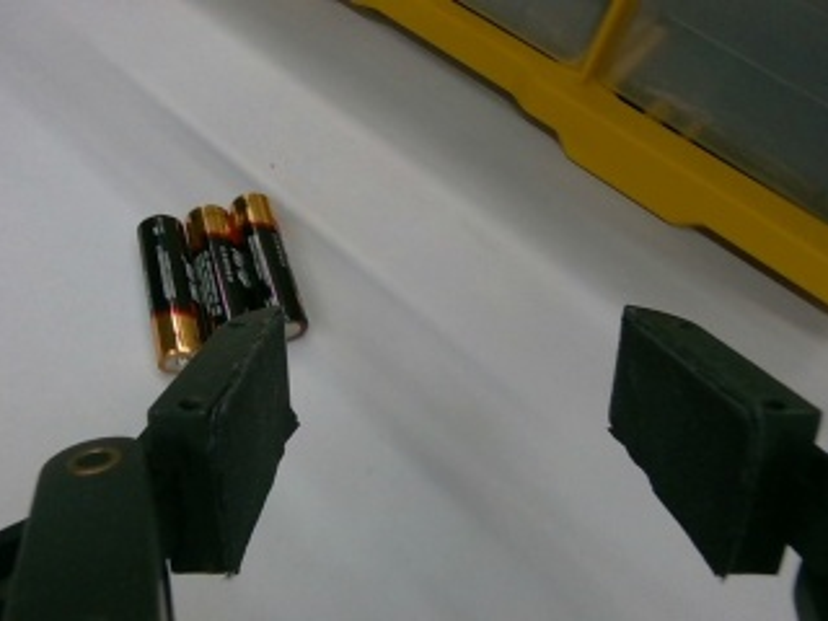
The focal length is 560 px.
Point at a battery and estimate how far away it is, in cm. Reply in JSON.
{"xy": [169, 275], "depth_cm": 16.2}
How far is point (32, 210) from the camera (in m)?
0.183
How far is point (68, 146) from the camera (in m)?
0.199
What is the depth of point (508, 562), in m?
0.144
